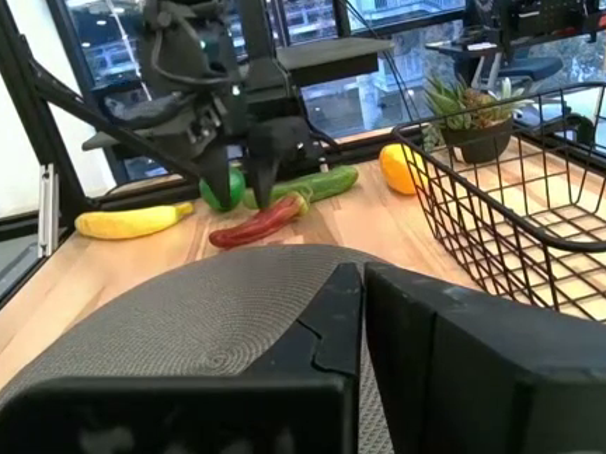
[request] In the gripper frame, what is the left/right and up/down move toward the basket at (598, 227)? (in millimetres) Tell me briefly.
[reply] You'd move 261 mm to the right and 122 mm down.
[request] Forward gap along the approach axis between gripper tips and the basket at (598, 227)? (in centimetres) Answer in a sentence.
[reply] The remaining forward travel before the fingers are even with the basket at (598, 227) is 30.7 cm.
